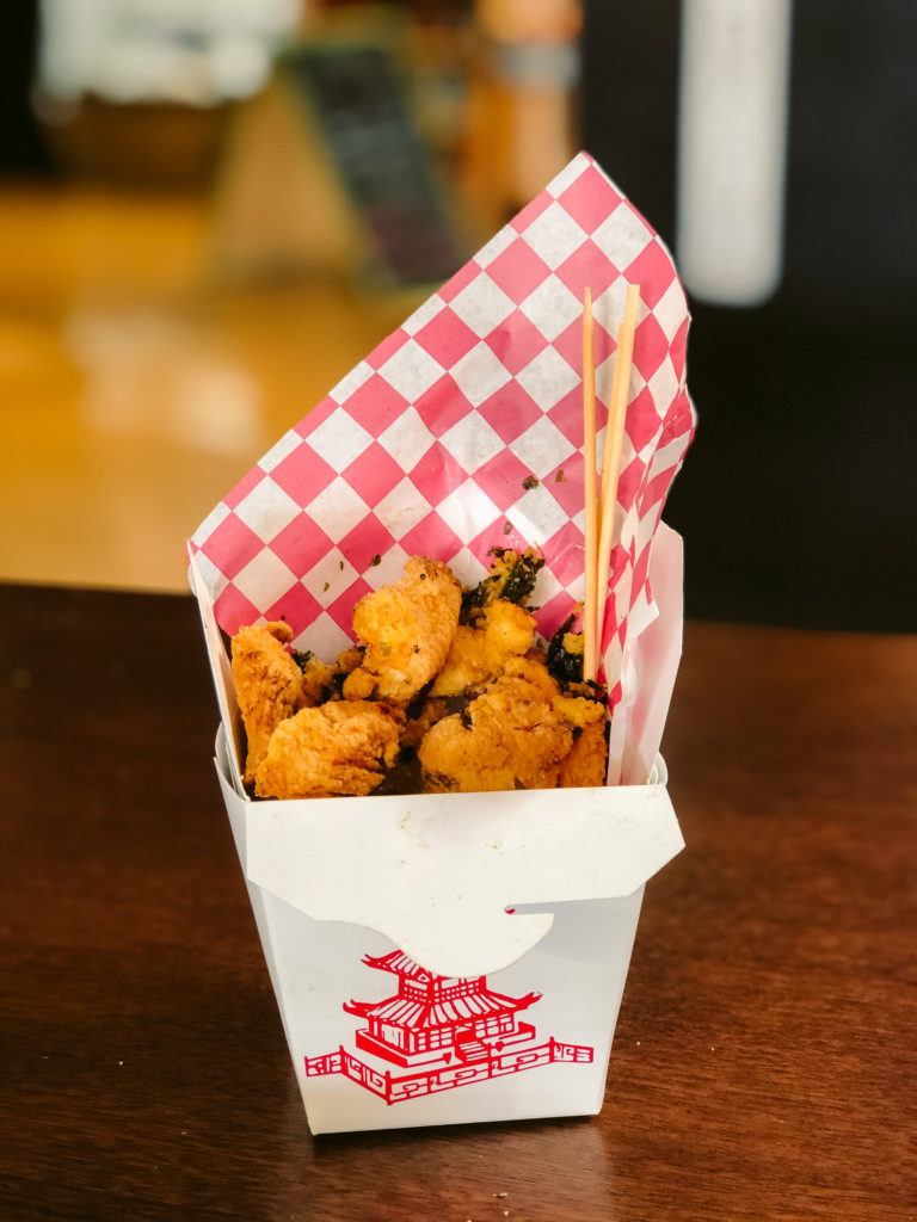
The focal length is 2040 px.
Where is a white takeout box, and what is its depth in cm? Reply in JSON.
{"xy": [456, 923], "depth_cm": 48.9}
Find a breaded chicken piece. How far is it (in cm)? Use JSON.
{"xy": [509, 733], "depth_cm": 50.6}
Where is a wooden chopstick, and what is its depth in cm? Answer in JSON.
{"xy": [591, 487], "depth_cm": 50.1}
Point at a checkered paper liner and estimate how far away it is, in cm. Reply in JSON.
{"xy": [473, 436], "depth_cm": 56.3}
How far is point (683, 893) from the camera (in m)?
0.64
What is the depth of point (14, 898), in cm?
63.4
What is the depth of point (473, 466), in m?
0.56
